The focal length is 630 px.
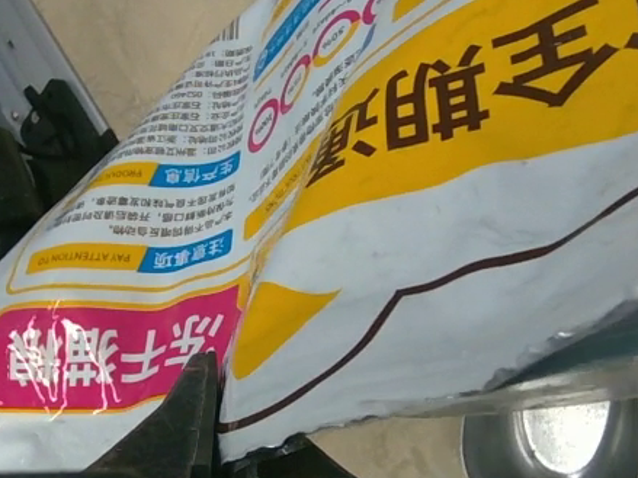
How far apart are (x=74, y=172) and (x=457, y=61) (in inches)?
15.44

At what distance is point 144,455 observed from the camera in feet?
0.27

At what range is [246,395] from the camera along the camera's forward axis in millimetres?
106

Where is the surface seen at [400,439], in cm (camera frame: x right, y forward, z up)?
(5.0, 39.6, -12.5)

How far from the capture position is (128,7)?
0.46 meters

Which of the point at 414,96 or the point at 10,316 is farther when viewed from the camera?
the point at 10,316

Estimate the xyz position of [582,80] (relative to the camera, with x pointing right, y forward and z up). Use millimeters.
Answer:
(39, 103, 23)

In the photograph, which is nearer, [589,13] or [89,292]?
[589,13]

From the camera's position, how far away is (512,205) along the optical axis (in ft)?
0.33

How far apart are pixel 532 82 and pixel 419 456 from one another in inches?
12.76

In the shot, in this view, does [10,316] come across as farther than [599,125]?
Yes

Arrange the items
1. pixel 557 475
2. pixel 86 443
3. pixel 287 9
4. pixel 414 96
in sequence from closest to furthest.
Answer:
1. pixel 414 96
2. pixel 86 443
3. pixel 287 9
4. pixel 557 475

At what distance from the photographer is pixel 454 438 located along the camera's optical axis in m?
0.38

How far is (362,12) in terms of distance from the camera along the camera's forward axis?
0.17 m

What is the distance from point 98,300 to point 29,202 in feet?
0.78

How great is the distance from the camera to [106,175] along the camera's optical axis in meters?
0.21

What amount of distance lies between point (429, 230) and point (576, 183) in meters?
0.02

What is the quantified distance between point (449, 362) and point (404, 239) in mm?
23

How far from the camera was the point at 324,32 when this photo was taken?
18.2 centimetres

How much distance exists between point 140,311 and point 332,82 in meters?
0.08

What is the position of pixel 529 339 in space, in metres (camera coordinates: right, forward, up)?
(0.028, 0.089, -0.014)

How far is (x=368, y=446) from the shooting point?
1.335 ft

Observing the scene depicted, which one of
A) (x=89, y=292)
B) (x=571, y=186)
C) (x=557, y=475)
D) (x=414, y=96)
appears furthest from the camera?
(x=557, y=475)
